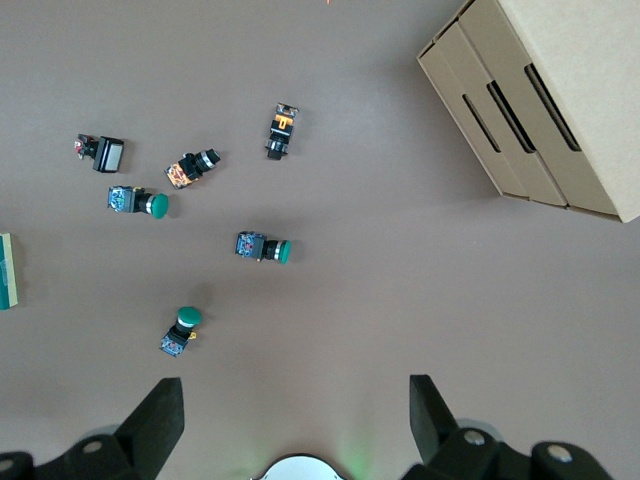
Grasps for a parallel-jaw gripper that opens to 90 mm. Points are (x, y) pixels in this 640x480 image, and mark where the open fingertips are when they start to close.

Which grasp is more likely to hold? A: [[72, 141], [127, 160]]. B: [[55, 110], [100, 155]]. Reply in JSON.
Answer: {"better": "A", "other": "finger_hits_object"}

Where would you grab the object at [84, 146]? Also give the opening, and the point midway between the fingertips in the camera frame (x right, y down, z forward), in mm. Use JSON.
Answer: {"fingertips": [[98, 130], [102, 178]], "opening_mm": 70, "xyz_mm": [-330, -130, 572]}

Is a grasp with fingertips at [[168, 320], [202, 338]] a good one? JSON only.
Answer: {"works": true}

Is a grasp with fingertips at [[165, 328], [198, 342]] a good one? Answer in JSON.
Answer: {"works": true}

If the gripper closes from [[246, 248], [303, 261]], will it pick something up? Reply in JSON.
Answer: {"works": false, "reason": "finger_hits_object"}

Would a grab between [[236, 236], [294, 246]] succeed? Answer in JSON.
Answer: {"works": true}

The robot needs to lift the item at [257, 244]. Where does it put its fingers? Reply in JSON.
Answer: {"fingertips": [[261, 262], [268, 227]]}

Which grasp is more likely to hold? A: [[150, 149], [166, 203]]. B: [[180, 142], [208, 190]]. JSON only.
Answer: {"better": "B", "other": "misses"}

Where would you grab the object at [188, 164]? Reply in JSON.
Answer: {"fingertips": [[184, 148], [206, 182]]}

